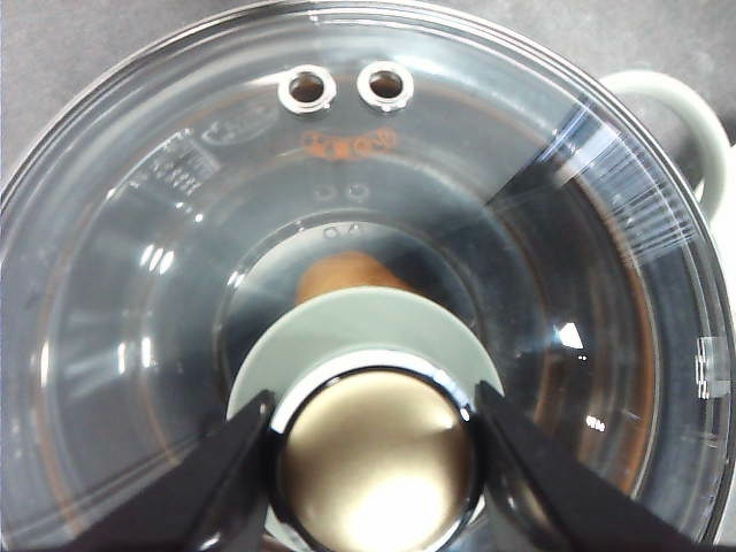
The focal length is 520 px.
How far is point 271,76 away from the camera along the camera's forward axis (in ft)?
0.526

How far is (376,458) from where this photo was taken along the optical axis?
10.1 cm

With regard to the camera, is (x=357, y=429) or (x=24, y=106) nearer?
(x=357, y=429)

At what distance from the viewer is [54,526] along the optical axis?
0.548 feet

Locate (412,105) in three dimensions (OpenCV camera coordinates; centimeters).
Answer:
(1.0, -5.7, 17.4)

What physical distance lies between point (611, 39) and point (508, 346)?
0.201 meters

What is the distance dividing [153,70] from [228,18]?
26 mm

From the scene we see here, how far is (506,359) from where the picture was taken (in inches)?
10.14

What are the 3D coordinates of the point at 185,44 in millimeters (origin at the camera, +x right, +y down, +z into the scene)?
(-57, -66, 151)

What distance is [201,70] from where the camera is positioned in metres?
0.154

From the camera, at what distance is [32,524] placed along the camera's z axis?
0.163m

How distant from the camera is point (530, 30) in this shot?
0.312m

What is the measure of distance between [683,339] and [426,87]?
0.395 ft

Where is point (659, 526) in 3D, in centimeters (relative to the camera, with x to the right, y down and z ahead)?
(3.8, 3.4, 7.2)

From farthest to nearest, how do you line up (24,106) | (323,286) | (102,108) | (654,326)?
1. (24,106)
2. (323,286)
3. (654,326)
4. (102,108)

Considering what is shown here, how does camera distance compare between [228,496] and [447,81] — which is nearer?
[228,496]

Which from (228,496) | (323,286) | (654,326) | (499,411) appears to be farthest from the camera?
(323,286)

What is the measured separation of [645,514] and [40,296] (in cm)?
17.4

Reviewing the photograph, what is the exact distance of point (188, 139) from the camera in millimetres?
173

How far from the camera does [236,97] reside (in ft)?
0.538

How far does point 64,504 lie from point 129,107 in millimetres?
129

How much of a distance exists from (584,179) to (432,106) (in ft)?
0.193
